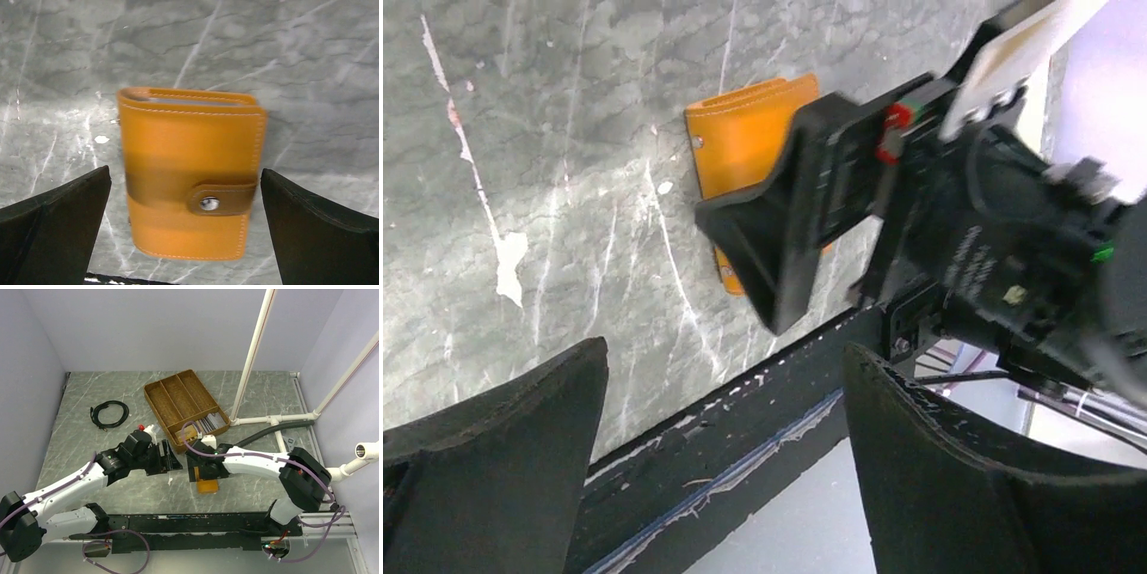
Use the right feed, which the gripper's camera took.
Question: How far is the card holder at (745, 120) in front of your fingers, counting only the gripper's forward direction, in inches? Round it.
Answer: 6 inches ahead.

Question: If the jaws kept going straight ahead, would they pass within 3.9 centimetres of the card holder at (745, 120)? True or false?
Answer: True.

